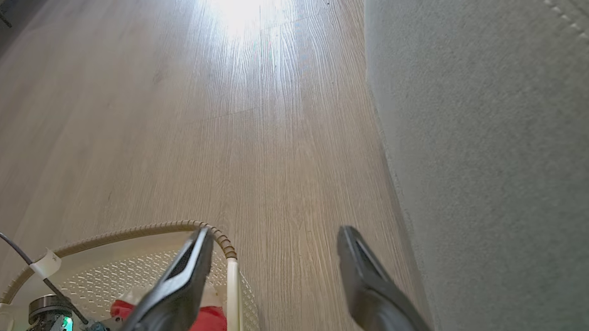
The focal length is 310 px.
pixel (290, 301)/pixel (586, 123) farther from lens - pixel (290, 301)
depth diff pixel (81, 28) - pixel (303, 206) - 65.8 centimeters
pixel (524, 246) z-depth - 14.4 centimeters
